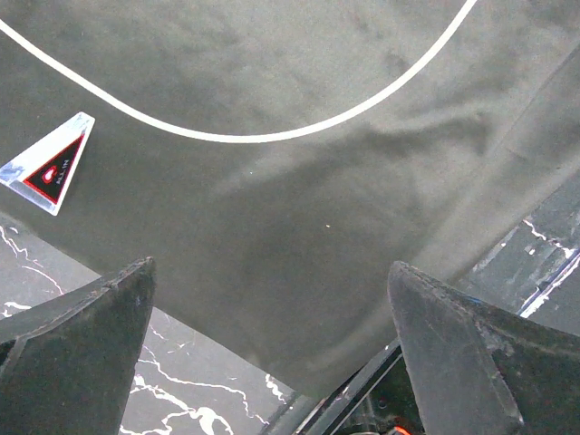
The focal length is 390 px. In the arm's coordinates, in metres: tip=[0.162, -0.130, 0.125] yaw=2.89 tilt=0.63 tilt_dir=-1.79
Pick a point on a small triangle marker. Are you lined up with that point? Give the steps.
Small triangle marker: pixel (36, 174)
Going straight down, the gripper lands at: (277, 207)
Error right in the picture ≈ -0.132 m
Error up in the picture ≈ 0.026 m
Picture right, in the arm's axes = (cos(yaw), sin(yaw)) = (cos(2.89), sin(2.89)) = (-0.969, 0.249)
Picture up, in the arm's axes = (-sin(yaw), cos(yaw)) = (-0.249, -0.969)
Move = error right × picture right + error up × picture up = -0.132 × (-0.969, 0.249) + 0.026 × (-0.249, -0.969) = (0.121, -0.058) m
New position = tip + move = (0.162, -0.130) + (0.121, -0.058) = (0.283, -0.188) m
Length of the move = √(0.121² + (-0.058)²) = 0.134 m
Lined up (within 0.02 m)? 0.134 ≥ 0.02, so no
